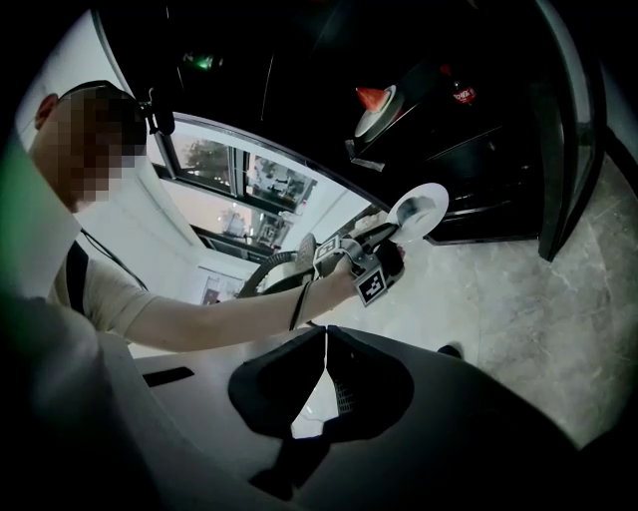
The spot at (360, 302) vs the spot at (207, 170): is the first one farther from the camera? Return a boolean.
false
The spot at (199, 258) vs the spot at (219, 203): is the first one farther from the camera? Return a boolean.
true
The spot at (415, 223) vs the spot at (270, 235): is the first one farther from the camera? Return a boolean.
false
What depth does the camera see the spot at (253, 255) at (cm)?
307 cm
